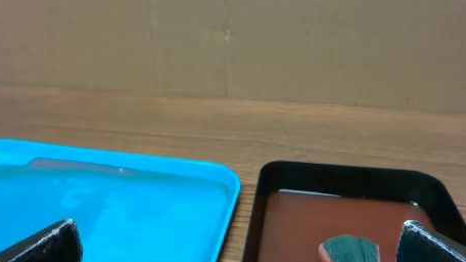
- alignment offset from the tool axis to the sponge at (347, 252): 9.1 cm right, 14.4 cm down.
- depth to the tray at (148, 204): 37.5 cm.
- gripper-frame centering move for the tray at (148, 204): 10.2 cm left, 17.5 cm down.
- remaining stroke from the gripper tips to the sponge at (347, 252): 13.1 cm.
